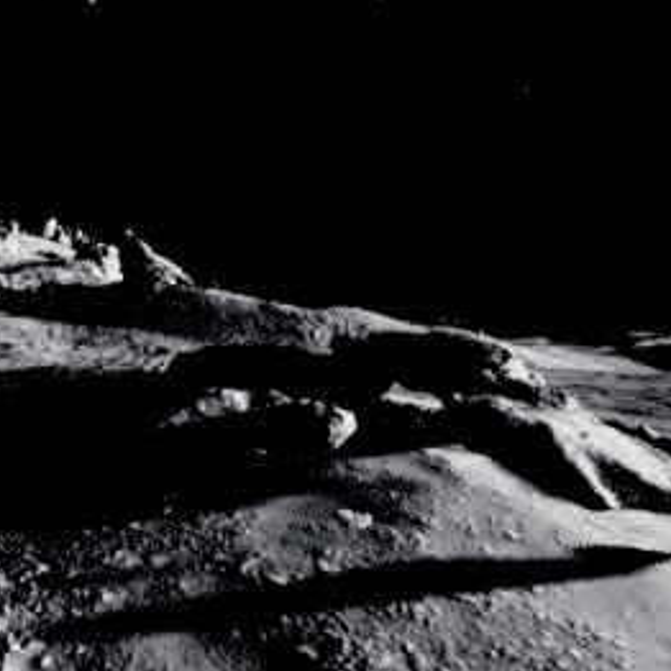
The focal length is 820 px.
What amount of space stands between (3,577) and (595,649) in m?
3.37

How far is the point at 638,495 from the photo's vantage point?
14.2 feet

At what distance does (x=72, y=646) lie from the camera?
13.3 feet

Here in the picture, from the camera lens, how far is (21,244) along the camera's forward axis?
6923 centimetres

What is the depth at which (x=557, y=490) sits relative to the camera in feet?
14.2

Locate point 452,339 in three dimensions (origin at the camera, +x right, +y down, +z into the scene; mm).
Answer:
(990, 80, 7738)

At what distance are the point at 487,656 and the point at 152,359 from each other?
26395mm

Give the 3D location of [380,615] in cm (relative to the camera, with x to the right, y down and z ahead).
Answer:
(23, 161, 461)

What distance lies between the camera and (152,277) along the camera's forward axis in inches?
1640

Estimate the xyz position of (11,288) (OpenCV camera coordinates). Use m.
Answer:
(-19.67, -2.79, 47.54)

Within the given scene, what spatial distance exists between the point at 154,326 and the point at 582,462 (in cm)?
3374

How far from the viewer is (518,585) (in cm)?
512

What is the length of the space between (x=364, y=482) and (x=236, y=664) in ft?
8.92

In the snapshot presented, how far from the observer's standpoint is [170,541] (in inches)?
208

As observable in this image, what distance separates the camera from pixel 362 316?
134 feet

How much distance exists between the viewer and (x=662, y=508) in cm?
451
